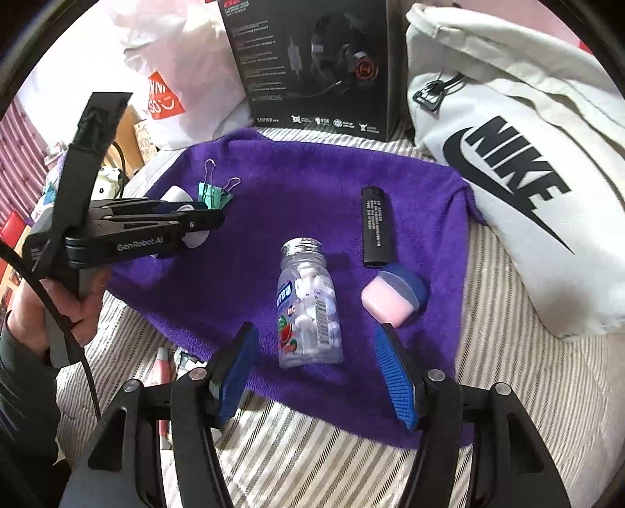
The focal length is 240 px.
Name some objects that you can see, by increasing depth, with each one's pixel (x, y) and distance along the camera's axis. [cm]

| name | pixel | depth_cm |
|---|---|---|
| clear plastic gum bottle | [309, 332] | 12.2 |
| white round object | [302, 321] | 12.5 |
| pink and blue eraser | [396, 292] | 14.4 |
| pink marker pen | [160, 372] | 14.8 |

